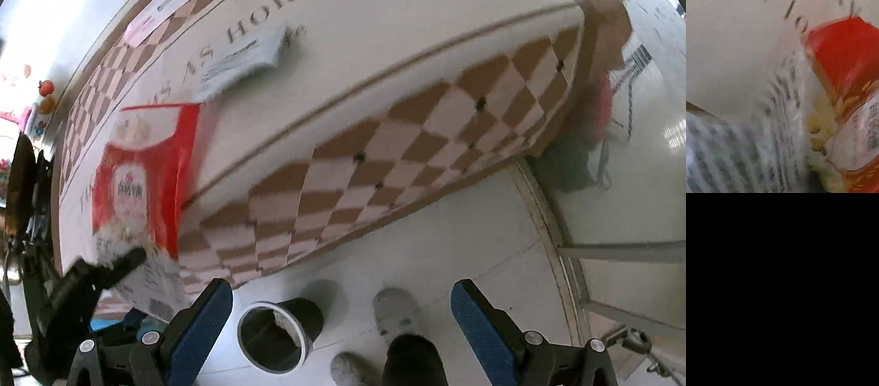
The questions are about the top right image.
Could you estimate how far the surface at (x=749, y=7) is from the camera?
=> 13.0cm
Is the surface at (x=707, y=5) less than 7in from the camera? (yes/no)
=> yes
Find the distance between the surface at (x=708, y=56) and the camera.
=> 10.9cm
